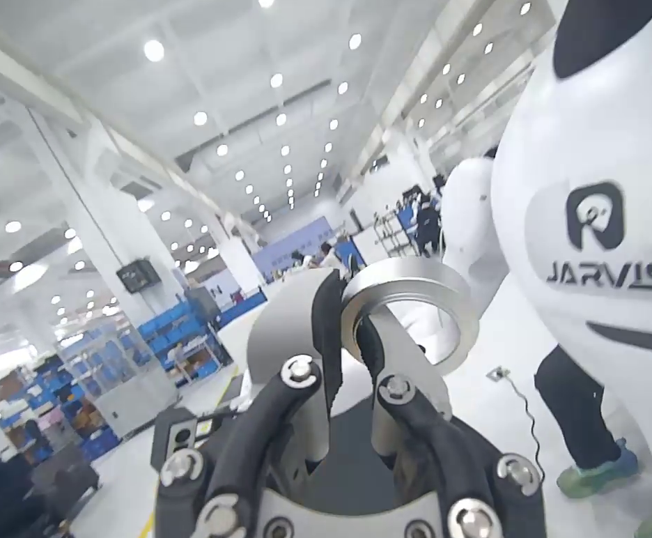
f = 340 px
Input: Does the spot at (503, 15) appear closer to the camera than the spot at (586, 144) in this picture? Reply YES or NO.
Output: NO
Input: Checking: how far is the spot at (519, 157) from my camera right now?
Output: 0.21 m
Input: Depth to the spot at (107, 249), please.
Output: 5.85 m
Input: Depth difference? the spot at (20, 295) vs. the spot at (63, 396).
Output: 0.88 m
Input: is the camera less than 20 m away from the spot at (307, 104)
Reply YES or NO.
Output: YES
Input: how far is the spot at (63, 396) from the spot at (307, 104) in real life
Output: 7.71 m
